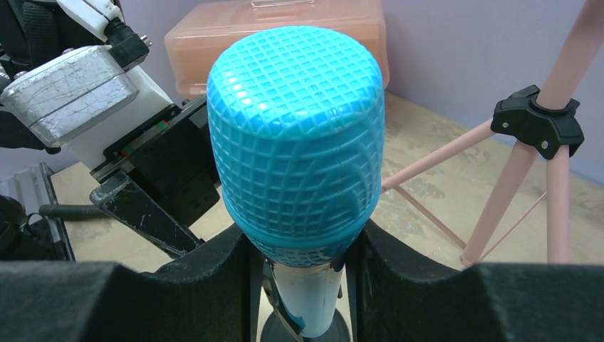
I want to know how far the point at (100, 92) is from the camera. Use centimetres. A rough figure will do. 13 centimetres
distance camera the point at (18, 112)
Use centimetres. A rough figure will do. 12 centimetres
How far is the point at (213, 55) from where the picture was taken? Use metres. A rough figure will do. 0.56 metres
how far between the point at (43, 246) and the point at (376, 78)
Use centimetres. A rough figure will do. 63 centimetres
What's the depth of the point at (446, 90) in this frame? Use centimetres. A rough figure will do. 64 centimetres
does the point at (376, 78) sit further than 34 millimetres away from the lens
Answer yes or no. yes
